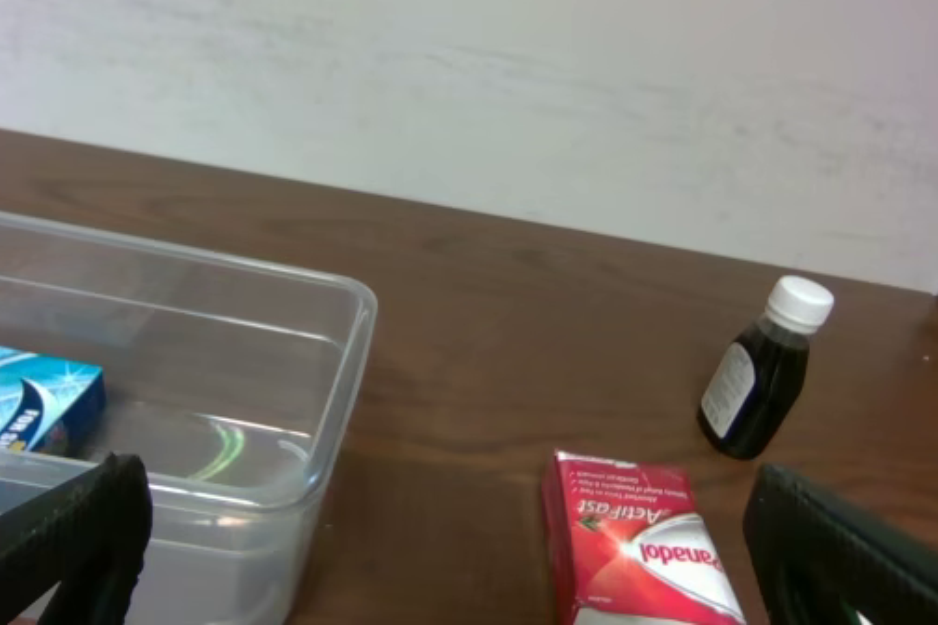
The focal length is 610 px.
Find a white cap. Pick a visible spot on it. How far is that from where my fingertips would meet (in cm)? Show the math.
Where the fingertips would meet: at (445, 509), depth ≈ 9.5 cm
White cap: at (801, 298), depth ≈ 32.6 cm
Forward = object depth − fingertip depth = 32.6 − 9.5 = 23.1 cm
Right of the fingertips ≈ 19.3 cm
Down from the fingertips ≈ -2.9 cm
Straight-line distance = √(forward² + right² + down²) = √(23.1² + 19.3² + (-2.9)²) = 30.2 cm
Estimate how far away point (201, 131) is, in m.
0.581
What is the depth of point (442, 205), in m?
0.611
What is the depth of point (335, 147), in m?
0.586
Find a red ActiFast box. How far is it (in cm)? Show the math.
Position in the image: (635, 566)
Edge pixels: (549, 538), (710, 538)
Size in the image = 710 − 549 = 161 px
Actual size ≈ 6.9 cm
Depth = focal length × actual size / size in the image = 610 × 6.9 / 161 = 26.1 cm
